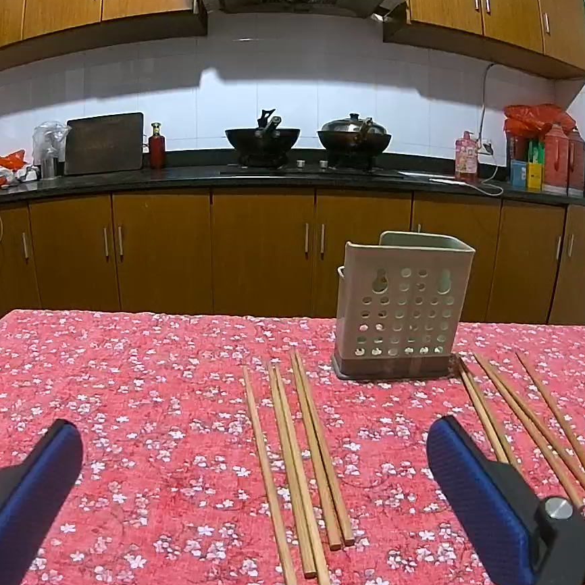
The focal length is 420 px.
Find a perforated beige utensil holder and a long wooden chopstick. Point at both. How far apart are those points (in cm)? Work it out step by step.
Perforated beige utensil holder: pixel (402, 286), depth: about 38.9 cm
Long wooden chopstick: pixel (486, 365), depth: about 44.4 cm
Offset in the image plane: about 16.2 cm
Depth offset = 44.4 - 38.9 = 5.5 cm
Straight-line distance = sqrt(offset in the image plane^2 + depth offset^2) = sqrt(16.2^2 + 5.5^2) = 17.1 cm
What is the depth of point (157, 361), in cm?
45.7
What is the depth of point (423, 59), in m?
1.77
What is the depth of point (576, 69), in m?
1.42
